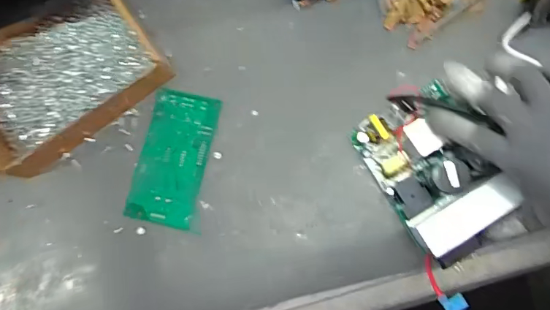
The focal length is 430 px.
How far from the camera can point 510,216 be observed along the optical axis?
306 millimetres

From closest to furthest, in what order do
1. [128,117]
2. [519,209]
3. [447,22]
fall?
[519,209] → [447,22] → [128,117]

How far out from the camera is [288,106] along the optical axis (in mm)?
401

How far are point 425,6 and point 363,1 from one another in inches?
2.33

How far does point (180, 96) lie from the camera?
0.417 metres

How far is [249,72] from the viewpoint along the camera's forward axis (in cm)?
41.4

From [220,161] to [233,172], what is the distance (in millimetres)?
15

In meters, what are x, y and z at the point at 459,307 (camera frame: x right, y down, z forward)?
(0.139, 0.115, 0.315)

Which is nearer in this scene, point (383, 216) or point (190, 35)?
point (383, 216)

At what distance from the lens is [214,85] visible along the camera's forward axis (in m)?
0.415

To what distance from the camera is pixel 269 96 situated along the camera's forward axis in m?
0.407

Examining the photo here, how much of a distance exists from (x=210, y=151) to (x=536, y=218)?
0.277 meters

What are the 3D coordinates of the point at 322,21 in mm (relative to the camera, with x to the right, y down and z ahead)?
(47, -130, 403)

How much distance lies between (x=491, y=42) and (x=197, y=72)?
0.278 m

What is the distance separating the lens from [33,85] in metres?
0.434

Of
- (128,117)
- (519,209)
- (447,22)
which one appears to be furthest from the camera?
(128,117)

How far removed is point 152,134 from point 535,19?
0.363 metres

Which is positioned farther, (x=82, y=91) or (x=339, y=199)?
(x=82, y=91)

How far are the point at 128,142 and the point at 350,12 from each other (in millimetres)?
246

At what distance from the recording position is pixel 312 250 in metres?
0.379

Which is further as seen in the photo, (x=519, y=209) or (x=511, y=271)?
(x=511, y=271)

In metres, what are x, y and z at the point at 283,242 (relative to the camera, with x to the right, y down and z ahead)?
(0.008, 0.077, 0.384)

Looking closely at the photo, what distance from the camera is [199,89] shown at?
416mm
